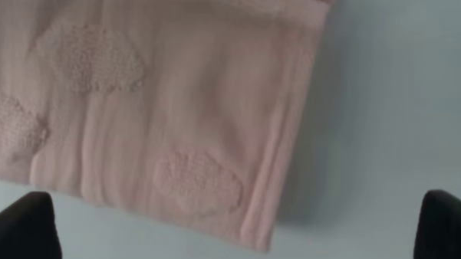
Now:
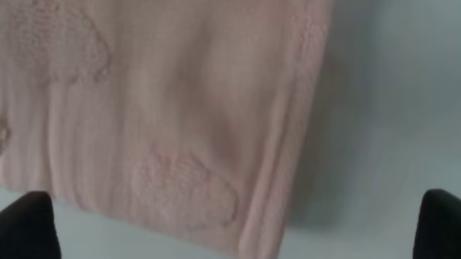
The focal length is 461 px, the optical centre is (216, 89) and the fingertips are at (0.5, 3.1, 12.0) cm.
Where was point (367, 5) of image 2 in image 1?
[342, 45]
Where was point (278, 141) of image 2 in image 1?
[276, 142]
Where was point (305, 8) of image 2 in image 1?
[299, 42]
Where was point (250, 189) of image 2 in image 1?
[253, 181]
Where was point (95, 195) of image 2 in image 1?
[120, 187]
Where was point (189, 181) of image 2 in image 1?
[203, 174]
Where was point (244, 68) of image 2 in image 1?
[250, 85]
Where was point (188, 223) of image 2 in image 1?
[200, 209]
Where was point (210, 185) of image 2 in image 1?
[221, 177]
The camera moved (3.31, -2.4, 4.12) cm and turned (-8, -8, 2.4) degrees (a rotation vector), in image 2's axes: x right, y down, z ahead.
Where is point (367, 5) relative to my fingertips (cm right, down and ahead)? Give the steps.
Match in image 1: (342, 45)
Lens distortion: small
Without the rotation = (342, 45) rotated by (8, 8, -2.4) degrees = (415, -32)
Shift in x = 415 - 367 = 48 px
Pixels from centre = 415 - 216 = 199 px
Depth = (focal length · move right - pixels from centre · move ahead) / shift = (461 · 3.31 - 199 · 4.12) / 48 = (1525.91 - 819.88) / 48 = 706.03 / 48 = 14.7 cm
Right of the camera = (x - centre x) · depth / focal length = (367 - 216) · 14.7 / 461 = 4.8 cm
Down from the camera = (y - centre y) · depth / focal length = (5 - 89) · 14.7 / 461 = -2.7 cm
From the fingertips = (right, down, depth) - fingertips = (4.8, -2.7, 14.7) - (0.5, 3.1, 12.0) = (4.3, -5.8, 2.7) cm
Would closing now pinch that exact spot? no
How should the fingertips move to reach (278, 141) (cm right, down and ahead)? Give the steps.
Match in image 1: (276, 142)
Lens distortion: small
Without the rotation = (276, 142) rotated by (8, 8, -2.4) degrees = (344, 74)
Shift in y = 74 - 141 = -67 px
Pixels from centre = 74 - 89 = -15 px
Depth = (focal length · move down - pixels from centre · move ahead) / shift = (461 · (-2.4) - (-15) · 4.12) / (-67) = (-1106.4 - (-61.8)) / (-67) = -1044.6 / (-67) = 15.6 cm
Right of the camera = (x - centre x) · depth / focal length = (278 - 216) · 15.6 / 461 = 2.1 cm
Down from the camera = (y - centre y) · depth / focal length = (141 - 89) · 15.6 / 461 = 1.8 cm
From the fingertips = (right, down, depth) - fingertips = (2.1, 1.8, 15.6) - (0.5, 3.1, 12.0) = (1.6, -1.3, 3.6) cm
Would closing now pinch that exact spot? no
